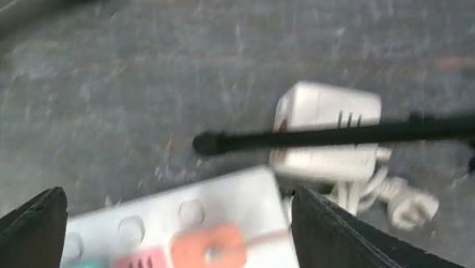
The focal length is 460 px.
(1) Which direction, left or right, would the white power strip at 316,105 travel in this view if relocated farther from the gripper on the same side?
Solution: right
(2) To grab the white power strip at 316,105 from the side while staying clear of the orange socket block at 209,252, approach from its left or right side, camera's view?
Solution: right
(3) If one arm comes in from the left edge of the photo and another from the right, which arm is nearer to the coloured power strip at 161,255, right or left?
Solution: left
